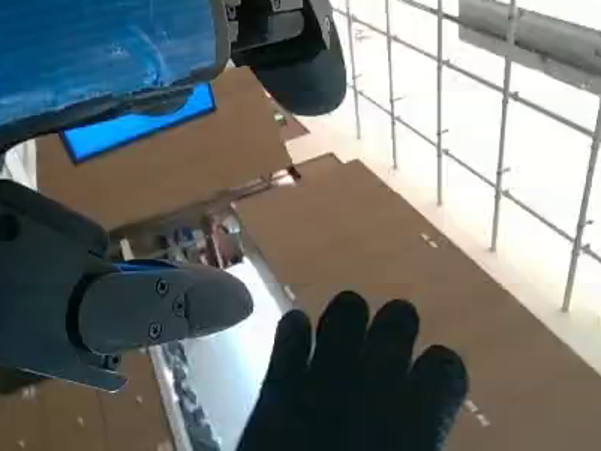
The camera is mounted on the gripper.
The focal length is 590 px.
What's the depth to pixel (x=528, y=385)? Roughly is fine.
Pixel (x=528, y=385) sits about 86 in away.
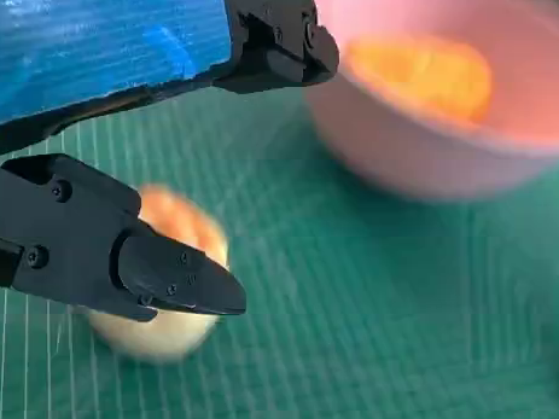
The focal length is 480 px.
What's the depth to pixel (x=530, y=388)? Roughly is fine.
Pixel (x=530, y=388) sits about 10 in away.
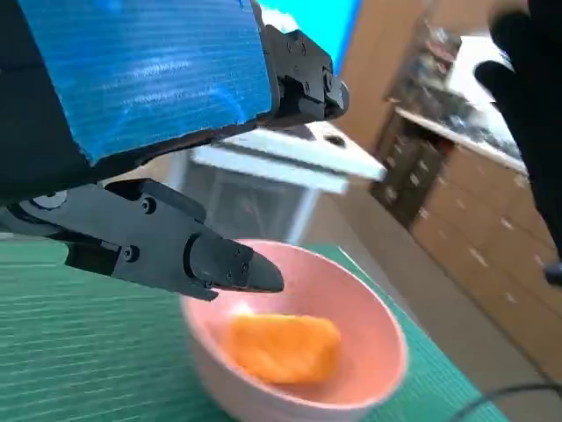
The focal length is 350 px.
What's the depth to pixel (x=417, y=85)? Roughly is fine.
Pixel (x=417, y=85) sits about 118 in away.
